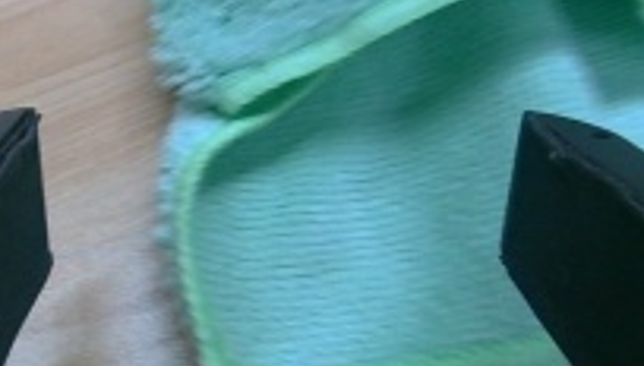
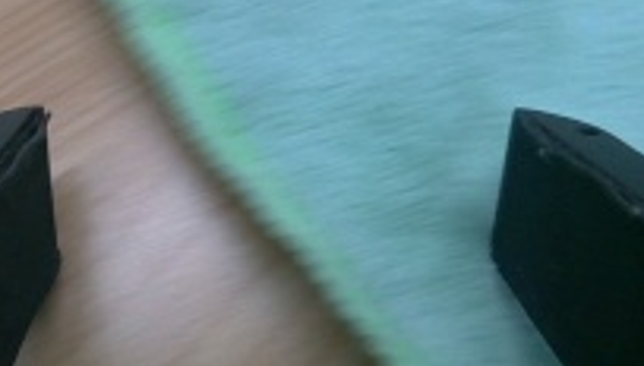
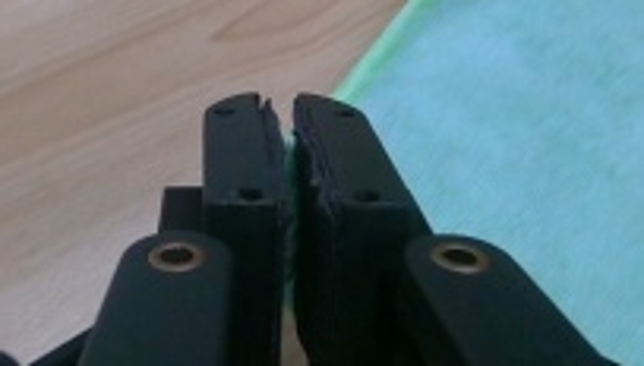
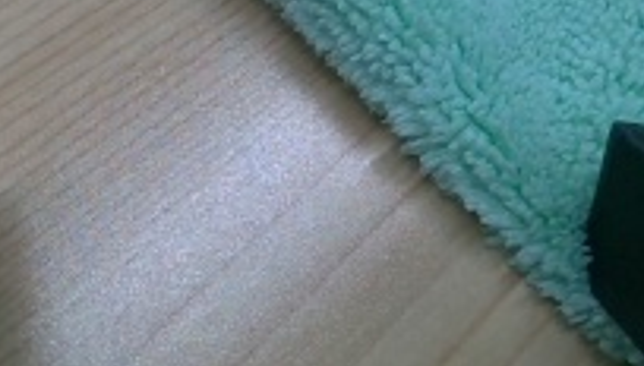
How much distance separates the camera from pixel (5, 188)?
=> 99 millimeters
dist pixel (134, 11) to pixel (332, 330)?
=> 62 millimeters
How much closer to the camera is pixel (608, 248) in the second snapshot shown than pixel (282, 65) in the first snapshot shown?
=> 44 millimeters
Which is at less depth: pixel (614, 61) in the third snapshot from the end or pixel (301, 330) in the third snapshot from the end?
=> pixel (301, 330) in the third snapshot from the end
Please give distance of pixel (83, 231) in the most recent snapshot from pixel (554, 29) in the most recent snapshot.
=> 76 millimeters
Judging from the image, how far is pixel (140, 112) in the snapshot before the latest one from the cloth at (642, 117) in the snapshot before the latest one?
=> 140 millimeters
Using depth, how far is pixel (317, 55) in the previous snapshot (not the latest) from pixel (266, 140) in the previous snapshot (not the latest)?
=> 89 millimeters
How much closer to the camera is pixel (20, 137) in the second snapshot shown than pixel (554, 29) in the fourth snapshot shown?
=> 26 millimeters
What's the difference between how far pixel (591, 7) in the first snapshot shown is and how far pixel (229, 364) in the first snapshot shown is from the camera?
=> 45 millimeters
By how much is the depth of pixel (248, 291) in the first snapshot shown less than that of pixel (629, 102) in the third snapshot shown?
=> 85 millimeters
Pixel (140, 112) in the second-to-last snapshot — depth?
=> 168 millimeters
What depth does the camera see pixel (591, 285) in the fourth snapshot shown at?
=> 95 millimeters
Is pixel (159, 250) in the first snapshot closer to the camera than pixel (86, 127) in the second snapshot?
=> no
